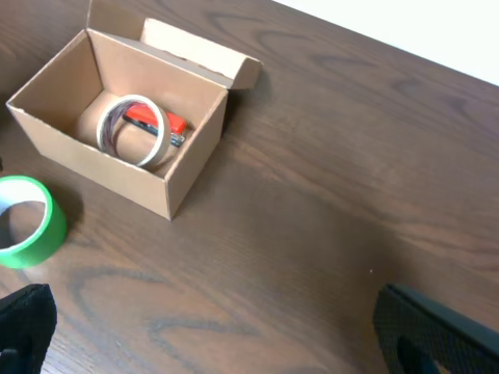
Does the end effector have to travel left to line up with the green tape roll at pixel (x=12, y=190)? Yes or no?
Yes
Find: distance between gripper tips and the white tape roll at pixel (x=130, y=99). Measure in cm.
35.2
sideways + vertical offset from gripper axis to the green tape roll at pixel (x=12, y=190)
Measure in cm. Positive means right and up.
[-22.2, -8.8]
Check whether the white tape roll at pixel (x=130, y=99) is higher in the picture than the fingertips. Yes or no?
Yes
